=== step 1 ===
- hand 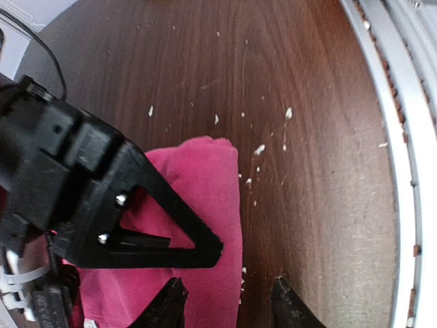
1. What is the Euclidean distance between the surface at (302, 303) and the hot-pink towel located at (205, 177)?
Straight line: 8.5 cm.
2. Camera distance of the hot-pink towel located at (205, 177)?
Maybe 13.2 cm.
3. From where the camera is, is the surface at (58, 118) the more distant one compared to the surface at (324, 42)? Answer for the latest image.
No
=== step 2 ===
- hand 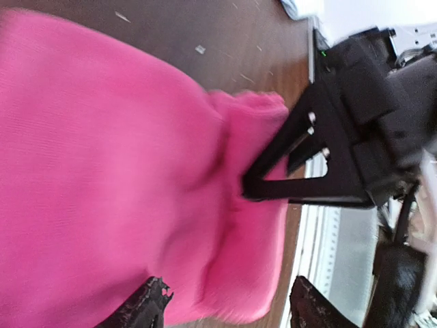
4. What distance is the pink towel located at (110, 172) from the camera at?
Approximately 10.8 cm.
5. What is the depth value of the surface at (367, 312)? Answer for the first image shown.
That's 10.9 cm.
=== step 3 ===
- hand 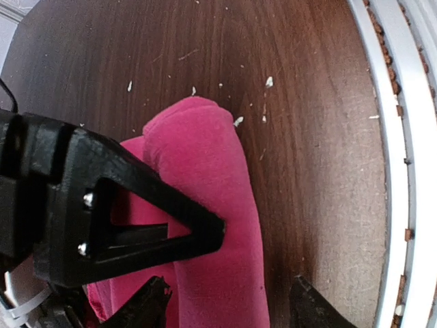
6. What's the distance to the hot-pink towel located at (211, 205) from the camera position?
Estimated at 10.6 cm.
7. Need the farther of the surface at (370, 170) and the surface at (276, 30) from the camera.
That would be the surface at (276, 30).
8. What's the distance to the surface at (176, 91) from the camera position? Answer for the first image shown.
The surface at (176, 91) sits about 18.6 cm away.
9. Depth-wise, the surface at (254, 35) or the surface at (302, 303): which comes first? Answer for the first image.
The surface at (302, 303) is closer.
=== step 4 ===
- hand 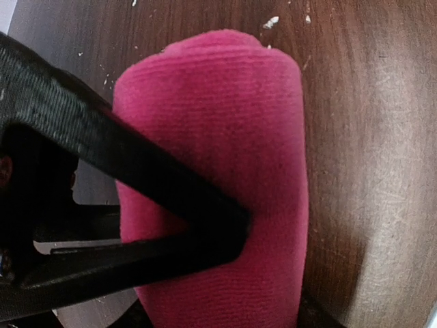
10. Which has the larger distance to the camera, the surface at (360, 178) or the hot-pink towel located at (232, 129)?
Looks like the surface at (360, 178).
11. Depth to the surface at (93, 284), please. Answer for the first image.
The camera is 15.3 cm from the surface at (93, 284).
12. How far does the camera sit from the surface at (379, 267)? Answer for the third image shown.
Maybe 10.8 cm.
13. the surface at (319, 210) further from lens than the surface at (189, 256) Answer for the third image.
Yes
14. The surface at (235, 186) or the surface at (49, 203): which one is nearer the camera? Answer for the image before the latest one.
The nearer one is the surface at (49, 203).
